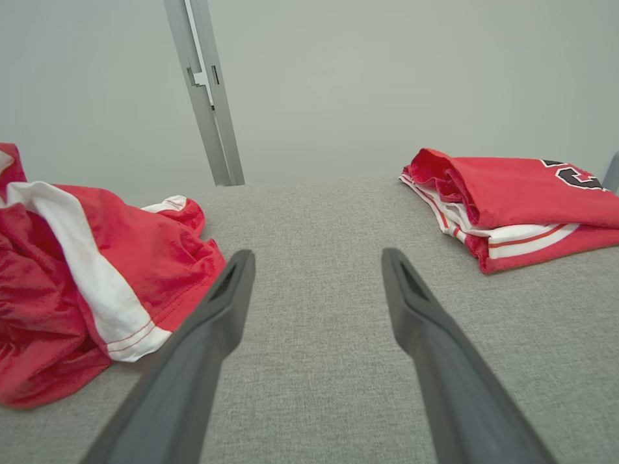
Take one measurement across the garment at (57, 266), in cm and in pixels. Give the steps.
Actual size ≈ 13.4 cm
Endpoints: (57, 185), (57, 398)
Size in pixels = 398 - 185 = 213 px
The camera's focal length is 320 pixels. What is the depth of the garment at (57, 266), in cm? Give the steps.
Depth = focal length · actual size / size in pixels = 320 · 13.4 / 213 = 20.1 cm
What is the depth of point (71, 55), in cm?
63.7
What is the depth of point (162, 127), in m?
0.721
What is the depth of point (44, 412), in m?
0.194
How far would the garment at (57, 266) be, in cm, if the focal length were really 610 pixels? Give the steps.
Depth = focal length · actual size / size in pixels = 610 · 13.4 / 213 = 38.4 cm
